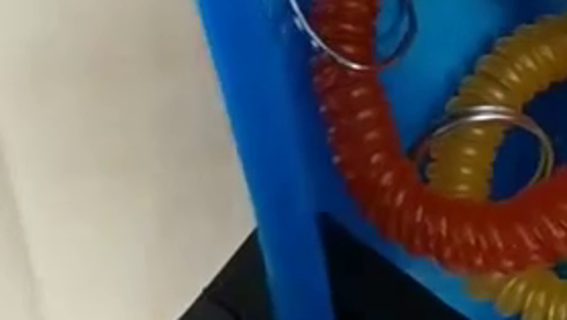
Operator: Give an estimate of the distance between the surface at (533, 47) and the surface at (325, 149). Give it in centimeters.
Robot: ~3.7 cm.
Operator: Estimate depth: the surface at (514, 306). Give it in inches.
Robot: ~4.4 in.
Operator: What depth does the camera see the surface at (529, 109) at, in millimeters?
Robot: ~115 mm.
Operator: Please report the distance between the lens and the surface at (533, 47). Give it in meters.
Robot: ~0.107 m.
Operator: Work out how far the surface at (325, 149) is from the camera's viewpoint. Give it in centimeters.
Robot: ~11.0 cm.
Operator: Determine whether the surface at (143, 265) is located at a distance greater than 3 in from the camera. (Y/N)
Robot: Y.
